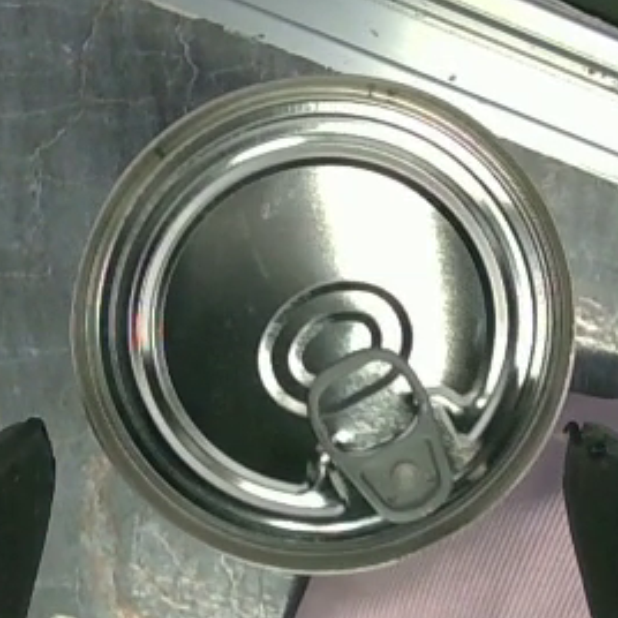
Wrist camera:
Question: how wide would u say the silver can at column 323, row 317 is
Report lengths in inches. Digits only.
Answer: 3.3

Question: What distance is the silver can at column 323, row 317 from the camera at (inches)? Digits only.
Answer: 6.1

